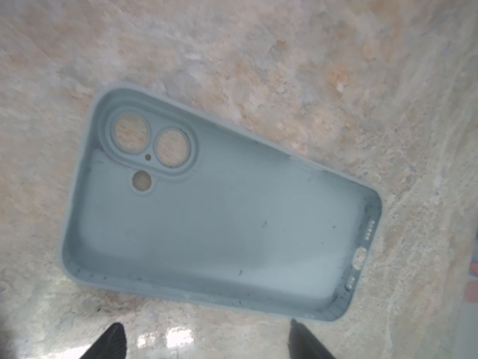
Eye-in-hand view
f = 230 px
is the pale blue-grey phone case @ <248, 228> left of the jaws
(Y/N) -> N
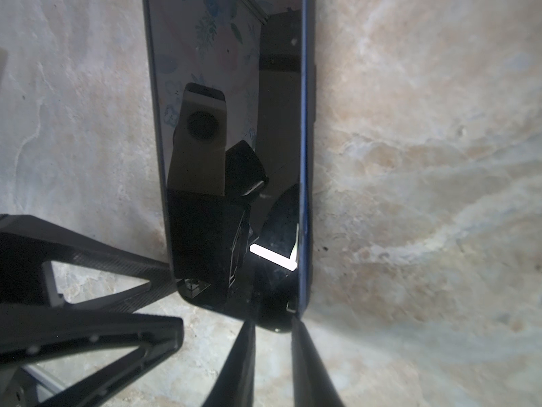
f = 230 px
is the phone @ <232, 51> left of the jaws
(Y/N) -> Y
